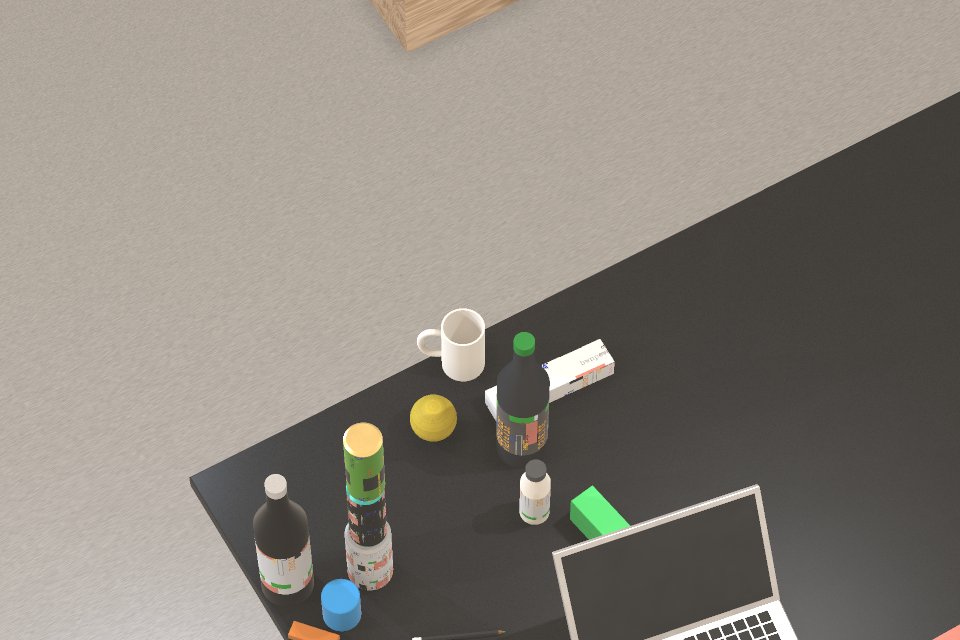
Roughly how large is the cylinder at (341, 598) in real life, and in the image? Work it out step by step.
Physical span ~ 7.4 cm
Opposite edges: (341, 579), (341, 630)
Apparent span = 630 - 579 = 51 px
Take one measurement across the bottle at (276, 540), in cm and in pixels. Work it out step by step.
Physical span ~ 7.5 cm
Opposite edges: (255, 543), (308, 537)
Apparent span = sqrt((308 - 255)**2 + (543 - 537)**2) = 53 px
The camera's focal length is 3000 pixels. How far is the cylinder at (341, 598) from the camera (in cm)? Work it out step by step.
Depth = focal length * physical span / apparent span = 3000 * 7.4 / 51 = 435.3 cm
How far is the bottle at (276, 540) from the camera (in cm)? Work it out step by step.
Depth = focal length * physical span / apparent span = 3000 * 7.5 / 53 = 424.5 cm
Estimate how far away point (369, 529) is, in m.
4.171
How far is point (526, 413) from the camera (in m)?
4.286
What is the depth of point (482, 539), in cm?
436.4
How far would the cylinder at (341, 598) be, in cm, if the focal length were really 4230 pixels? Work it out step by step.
Depth = focal length * physical span / apparent span = 4230 * 7.4 / 51 = 613.8 cm
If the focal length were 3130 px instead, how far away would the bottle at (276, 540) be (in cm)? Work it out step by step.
Depth = focal length * physical span / apparent span = 3130 * 7.5 / 53 = 442.9 cm
